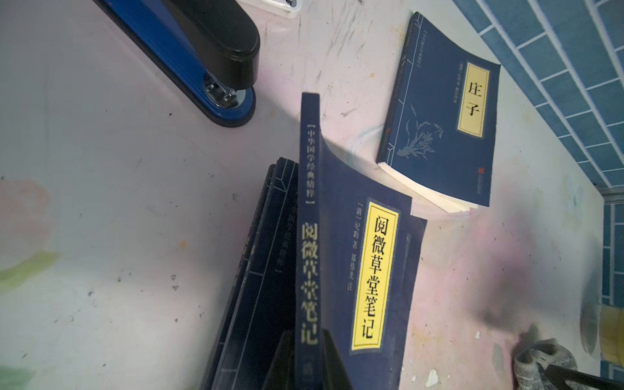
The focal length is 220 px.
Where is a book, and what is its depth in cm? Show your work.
Location: (436, 145)
Endpoints: (428, 199), (462, 48)
Size in pixels = √((462 − 428)² + (199 − 48)²) = 155 px
Physical size ≈ 18.4 cm
Distance = focal length × physical size ÷ size in pixels = 220 × 18.4 ÷ 155 = 26.1 cm
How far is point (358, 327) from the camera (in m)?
0.130
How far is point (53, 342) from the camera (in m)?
0.117
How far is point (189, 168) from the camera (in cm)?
15.0
